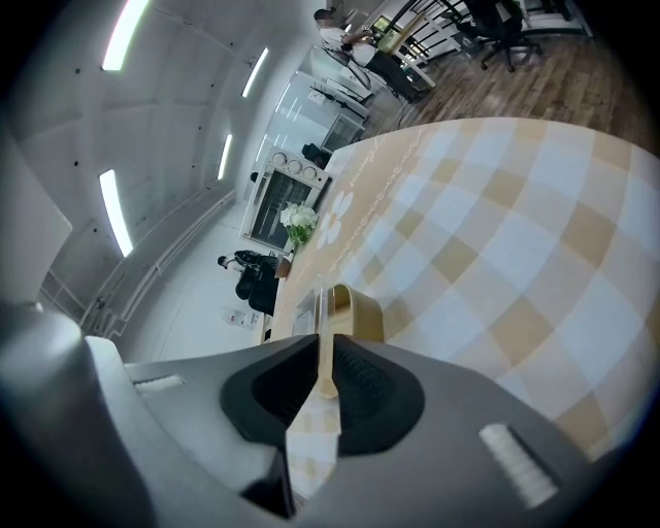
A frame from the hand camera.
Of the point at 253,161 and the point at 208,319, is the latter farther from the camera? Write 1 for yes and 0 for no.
0
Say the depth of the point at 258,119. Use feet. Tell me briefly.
About 11.2 ft from the camera.
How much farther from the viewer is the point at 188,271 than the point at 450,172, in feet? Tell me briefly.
8.9 ft.
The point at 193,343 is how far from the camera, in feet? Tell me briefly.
6.9 ft or so.
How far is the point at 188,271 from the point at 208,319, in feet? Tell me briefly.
Roughly 4.1 ft.
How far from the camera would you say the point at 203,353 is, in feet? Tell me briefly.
Estimated at 6.9 ft.
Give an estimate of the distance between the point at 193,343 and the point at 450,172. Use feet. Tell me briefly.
Looks like 11.8 ft.
